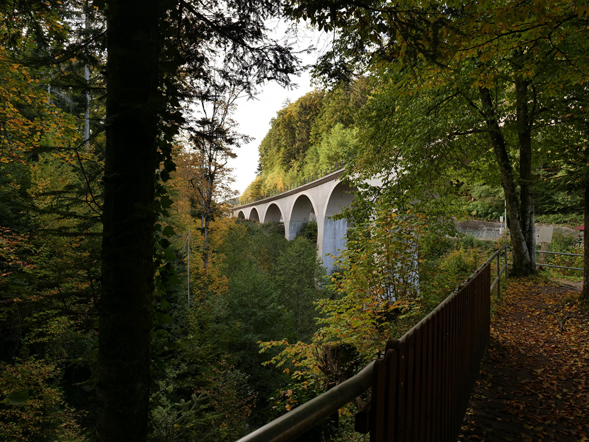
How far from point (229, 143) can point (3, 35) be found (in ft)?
8.02

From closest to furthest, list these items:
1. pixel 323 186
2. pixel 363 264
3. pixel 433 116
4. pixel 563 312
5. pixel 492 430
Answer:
pixel 492 430, pixel 363 264, pixel 563 312, pixel 433 116, pixel 323 186

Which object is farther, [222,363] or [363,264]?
[222,363]

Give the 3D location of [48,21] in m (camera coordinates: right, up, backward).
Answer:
(-2.22, 1.80, -3.06)

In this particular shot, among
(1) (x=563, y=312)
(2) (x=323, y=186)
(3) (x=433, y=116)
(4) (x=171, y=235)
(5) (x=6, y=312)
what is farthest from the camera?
(2) (x=323, y=186)

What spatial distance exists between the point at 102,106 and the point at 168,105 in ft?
1.92

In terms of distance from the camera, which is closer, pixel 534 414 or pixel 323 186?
pixel 534 414

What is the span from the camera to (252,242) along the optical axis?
29.1 meters

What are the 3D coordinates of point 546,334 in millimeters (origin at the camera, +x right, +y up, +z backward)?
(4312, -1934, -5446)

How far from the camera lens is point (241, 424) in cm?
956

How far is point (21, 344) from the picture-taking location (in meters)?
12.1

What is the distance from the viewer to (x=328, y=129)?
37001 millimetres

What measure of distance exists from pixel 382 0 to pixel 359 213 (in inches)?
214

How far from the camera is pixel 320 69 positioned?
292 centimetres

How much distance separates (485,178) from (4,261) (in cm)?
1479

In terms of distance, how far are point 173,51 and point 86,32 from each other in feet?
2.24

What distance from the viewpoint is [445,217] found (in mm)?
7772

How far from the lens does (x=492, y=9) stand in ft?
12.9

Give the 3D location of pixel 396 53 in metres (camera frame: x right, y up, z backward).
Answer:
(0.84, 1.37, -2.66)

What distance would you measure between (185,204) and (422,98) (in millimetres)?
15072

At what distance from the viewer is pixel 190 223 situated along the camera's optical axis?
707 inches

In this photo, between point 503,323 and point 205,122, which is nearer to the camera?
point 205,122

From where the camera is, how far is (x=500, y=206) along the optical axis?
26.2 metres
